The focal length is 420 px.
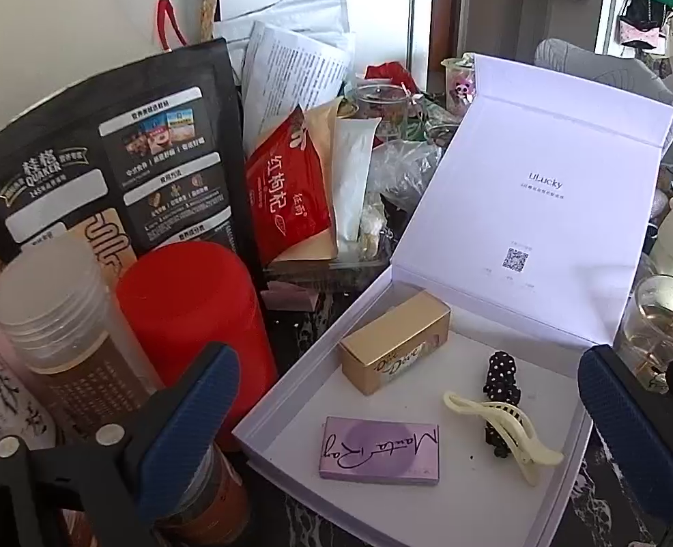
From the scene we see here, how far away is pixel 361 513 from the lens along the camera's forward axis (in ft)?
0.914

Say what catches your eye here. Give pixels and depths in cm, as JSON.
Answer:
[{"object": "open white box", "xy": [297, 389], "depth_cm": 33.7}]

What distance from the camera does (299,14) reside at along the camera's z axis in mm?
476

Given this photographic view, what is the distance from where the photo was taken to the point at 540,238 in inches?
13.86

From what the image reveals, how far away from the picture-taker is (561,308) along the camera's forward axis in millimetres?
327

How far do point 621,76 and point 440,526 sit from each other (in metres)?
0.808

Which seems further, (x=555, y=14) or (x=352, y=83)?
(x=555, y=14)

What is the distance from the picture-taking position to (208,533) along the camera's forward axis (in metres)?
0.233

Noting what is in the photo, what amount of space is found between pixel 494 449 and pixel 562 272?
0.547 feet

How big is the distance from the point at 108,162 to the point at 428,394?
1.050 feet

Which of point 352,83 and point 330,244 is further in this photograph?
point 352,83

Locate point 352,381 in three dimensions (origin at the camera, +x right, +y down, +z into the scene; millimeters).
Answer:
(12, 96, 363)

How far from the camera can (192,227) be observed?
0.329 metres

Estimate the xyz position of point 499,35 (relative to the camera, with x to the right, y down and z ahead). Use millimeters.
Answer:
(1224, -1842, 2694)

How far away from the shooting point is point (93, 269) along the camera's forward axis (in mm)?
160

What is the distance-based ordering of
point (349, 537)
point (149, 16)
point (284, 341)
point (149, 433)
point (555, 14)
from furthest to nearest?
point (555, 14) > point (149, 16) > point (284, 341) > point (349, 537) > point (149, 433)

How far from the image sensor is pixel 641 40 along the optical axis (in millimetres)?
1285

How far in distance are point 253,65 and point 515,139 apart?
1.156 ft
